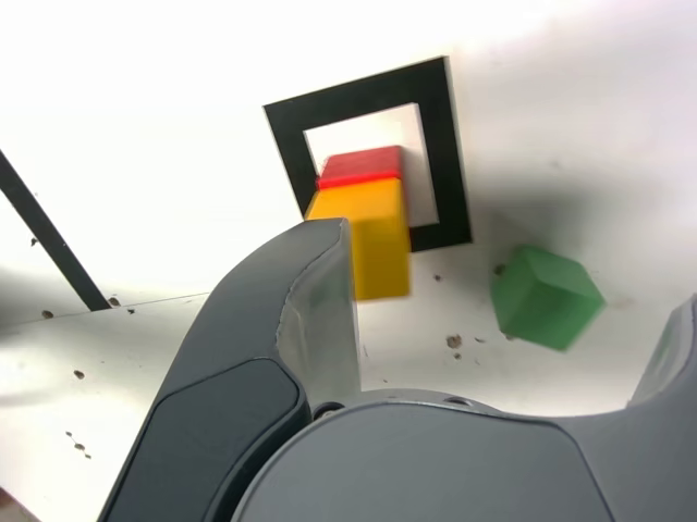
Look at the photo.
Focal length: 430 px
**Question:** Give me the range from the camera to the red cube seen at (359,165). Measure in inches. Round it. Reply in plain English.
**Answer:** 8 inches, roughly.

**Question:** What's the camera depth reading for the point at (490,297)? Measure in inches. Round it. Reply in plain English.
**Answer:** Roughly 11 inches.

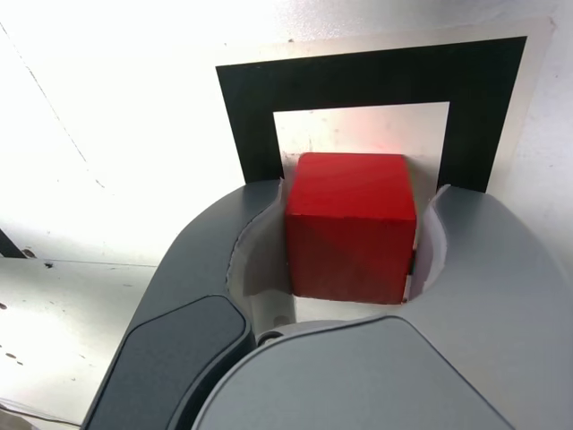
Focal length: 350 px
**Question:** Give me the range from the camera to the red cube seen at (351,225). Measure in inches. Round it. Reply in plain English.
**Answer:** 4 inches, roughly.

**Question:** What's the camera depth reading for the point at (383,277)? Measure in inches. Round it. Reply in plain English.
**Answer:** Roughly 5 inches.

